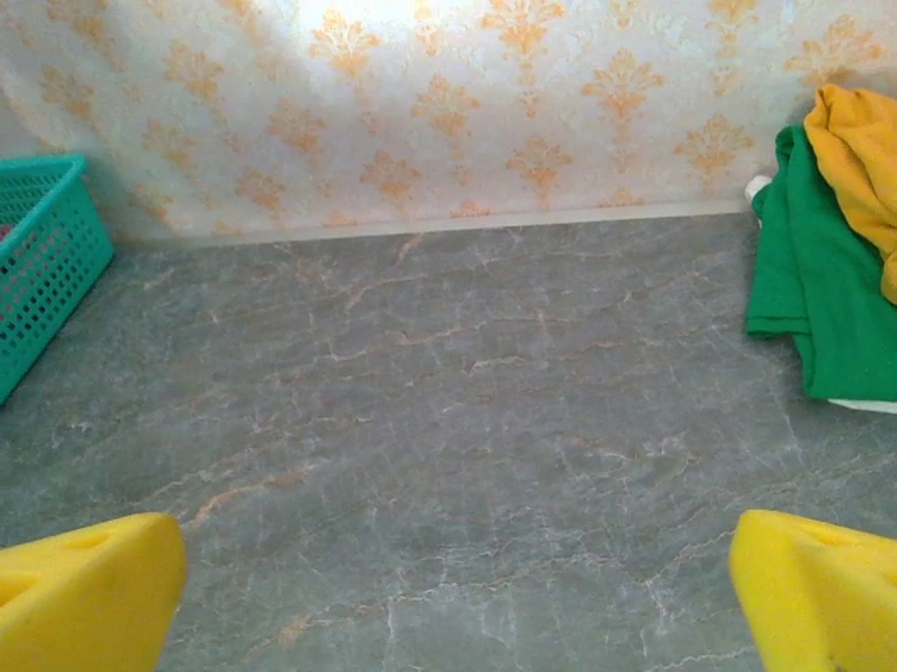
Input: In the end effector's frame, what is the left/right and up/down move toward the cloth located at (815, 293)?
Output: Right: 226 millimetres, down: 55 millimetres.
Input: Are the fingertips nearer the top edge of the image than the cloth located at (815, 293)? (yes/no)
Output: No.
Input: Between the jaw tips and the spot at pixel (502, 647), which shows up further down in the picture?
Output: The spot at pixel (502, 647).
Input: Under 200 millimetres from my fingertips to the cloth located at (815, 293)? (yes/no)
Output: No.
